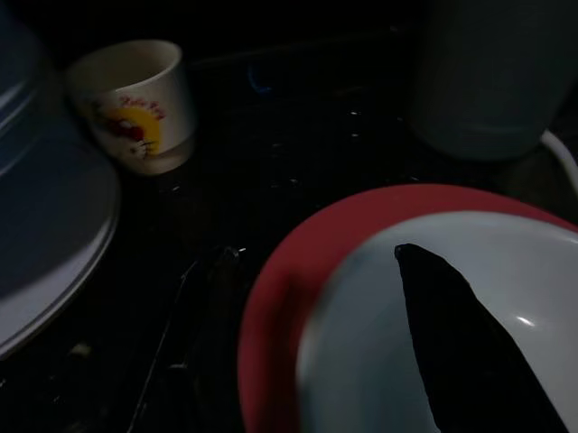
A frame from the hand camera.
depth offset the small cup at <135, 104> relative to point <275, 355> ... 8.6 centimeters.
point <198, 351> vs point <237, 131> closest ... Point <198, 351>.
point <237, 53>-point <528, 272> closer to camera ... Point <528, 272>.
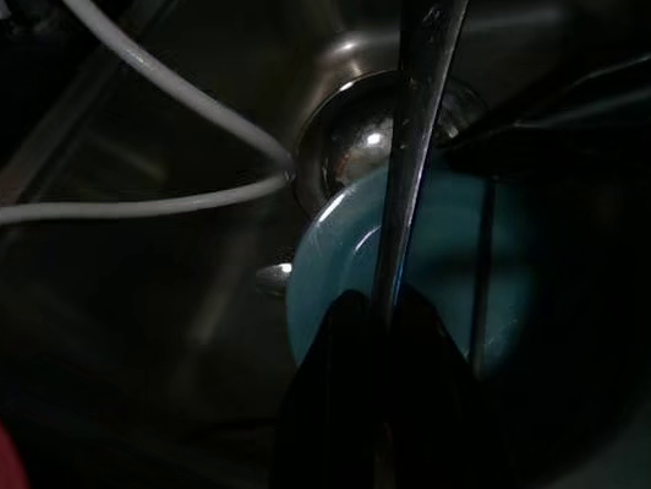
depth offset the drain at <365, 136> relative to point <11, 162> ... 10.9 centimeters.
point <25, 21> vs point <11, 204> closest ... Point <11, 204>.
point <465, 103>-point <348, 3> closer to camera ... Point <465, 103>.
